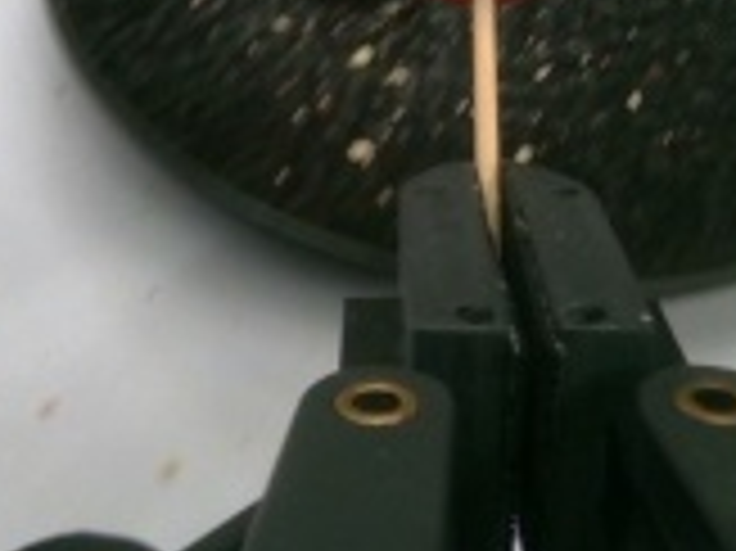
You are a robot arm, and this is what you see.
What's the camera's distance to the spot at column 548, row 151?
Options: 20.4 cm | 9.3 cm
20.4 cm
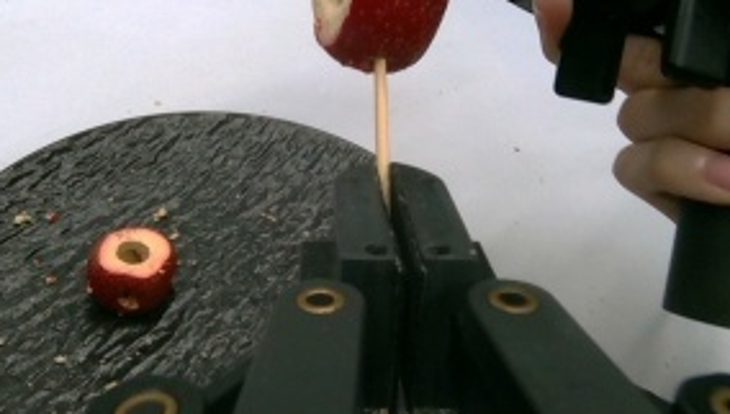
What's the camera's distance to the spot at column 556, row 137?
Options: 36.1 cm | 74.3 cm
36.1 cm
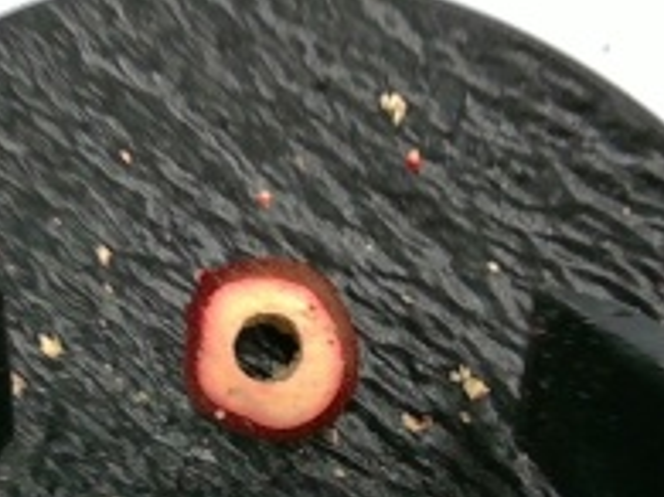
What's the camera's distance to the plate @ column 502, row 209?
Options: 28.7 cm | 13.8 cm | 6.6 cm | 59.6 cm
13.8 cm
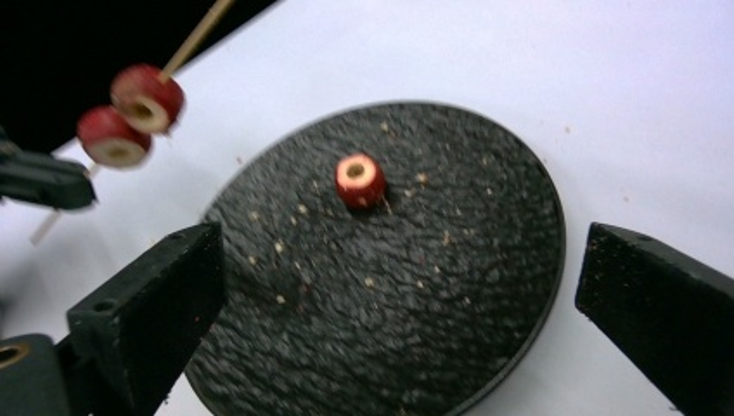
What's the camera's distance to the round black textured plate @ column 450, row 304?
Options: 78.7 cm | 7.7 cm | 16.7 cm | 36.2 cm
16.7 cm
